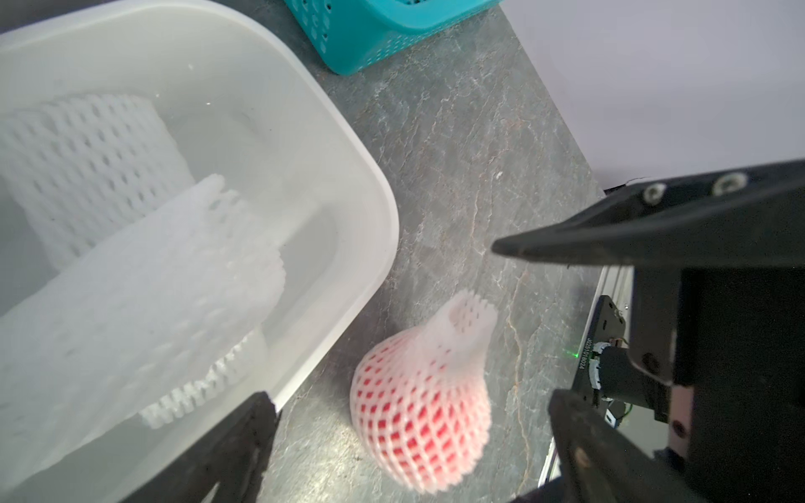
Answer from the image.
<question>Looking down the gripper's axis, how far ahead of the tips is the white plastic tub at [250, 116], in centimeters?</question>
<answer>approximately 14.7 centimetres</answer>
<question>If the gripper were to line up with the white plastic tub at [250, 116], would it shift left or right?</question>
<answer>left</answer>
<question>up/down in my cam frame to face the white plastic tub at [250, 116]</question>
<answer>up</answer>
